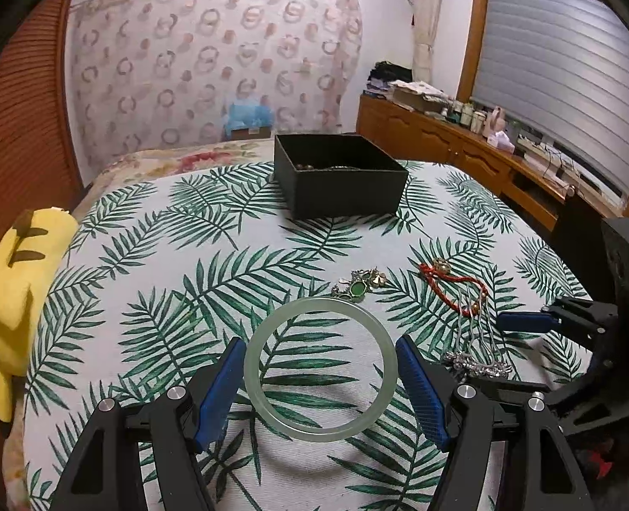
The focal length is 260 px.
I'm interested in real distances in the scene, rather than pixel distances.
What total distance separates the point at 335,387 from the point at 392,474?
0.218 feet

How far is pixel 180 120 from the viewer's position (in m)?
1.62

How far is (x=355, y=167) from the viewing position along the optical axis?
0.37 m

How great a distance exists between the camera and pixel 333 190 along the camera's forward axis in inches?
10.08

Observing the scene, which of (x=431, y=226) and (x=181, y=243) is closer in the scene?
(x=181, y=243)

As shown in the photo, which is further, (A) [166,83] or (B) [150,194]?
(A) [166,83]

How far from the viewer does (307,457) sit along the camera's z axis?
0.364 ft

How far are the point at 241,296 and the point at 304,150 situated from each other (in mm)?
231

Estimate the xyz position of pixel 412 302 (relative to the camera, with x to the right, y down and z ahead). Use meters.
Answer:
(0.081, 0.038, 0.202)

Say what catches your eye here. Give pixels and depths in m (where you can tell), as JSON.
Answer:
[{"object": "pale green jade bangle", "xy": [319, 369]}, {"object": "open black box", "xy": [339, 175], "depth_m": 0.246}, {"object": "yellow plush toy", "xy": [21, 290]}]

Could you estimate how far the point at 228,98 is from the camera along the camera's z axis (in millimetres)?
1688

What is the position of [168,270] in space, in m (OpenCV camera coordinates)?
(-0.129, 0.011, 0.204)

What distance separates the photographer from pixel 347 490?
0.10 m

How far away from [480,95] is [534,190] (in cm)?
98.0

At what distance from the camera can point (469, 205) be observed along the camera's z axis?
1.172 ft

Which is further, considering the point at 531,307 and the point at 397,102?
the point at 397,102

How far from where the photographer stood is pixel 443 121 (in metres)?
1.43

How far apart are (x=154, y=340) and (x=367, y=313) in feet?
0.48
